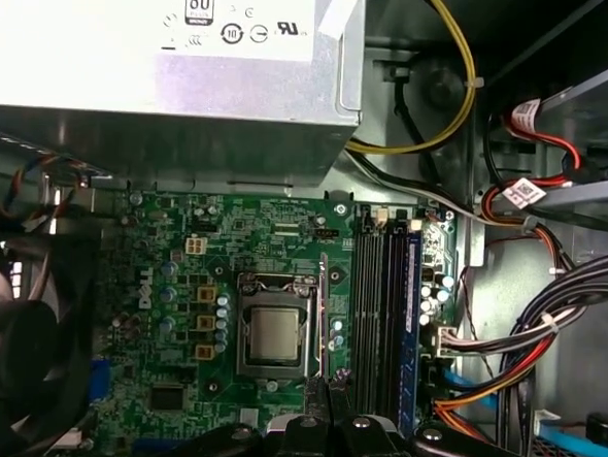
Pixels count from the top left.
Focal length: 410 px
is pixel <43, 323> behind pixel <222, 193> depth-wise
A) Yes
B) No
B)
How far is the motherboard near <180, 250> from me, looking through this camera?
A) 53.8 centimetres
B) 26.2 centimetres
B)
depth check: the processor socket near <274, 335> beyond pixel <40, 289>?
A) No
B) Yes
B)
